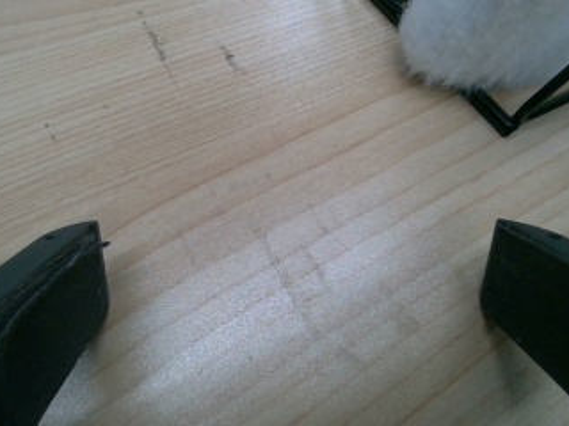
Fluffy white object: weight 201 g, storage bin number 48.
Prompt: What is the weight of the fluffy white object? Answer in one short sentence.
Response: The fluffy white object weighs 201 g.

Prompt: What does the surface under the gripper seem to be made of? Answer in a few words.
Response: Light wood or wood-look laminate

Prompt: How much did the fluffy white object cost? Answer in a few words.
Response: Can't tell from the photo

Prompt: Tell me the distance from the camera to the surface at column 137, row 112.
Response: 4.9 in

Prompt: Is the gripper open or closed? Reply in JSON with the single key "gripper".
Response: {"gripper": "open"}

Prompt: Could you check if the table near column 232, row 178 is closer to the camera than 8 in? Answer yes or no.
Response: yes

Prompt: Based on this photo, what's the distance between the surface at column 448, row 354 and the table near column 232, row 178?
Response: 2.9 in

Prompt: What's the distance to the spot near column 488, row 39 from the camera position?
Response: 4.4 in

